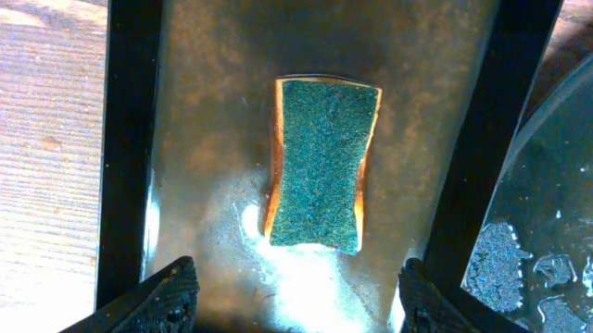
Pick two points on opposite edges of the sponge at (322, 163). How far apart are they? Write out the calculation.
True size: about 4.7 cm
Edges: (273, 157), (364, 168)
Apparent size = sqrt((364 - 273)^2 + (168 - 157)^2) = 92 px
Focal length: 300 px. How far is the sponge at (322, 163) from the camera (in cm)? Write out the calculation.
Distance from the camera = focal length * true size / apparent size = 300 * 4.7 / 92 = 15.3 cm
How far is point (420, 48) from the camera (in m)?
0.162
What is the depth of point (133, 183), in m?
0.166
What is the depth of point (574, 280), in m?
0.192
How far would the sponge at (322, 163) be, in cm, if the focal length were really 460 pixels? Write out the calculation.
Distance from the camera = focal length * true size / apparent size = 460 * 4.7 / 92 = 23.5 cm
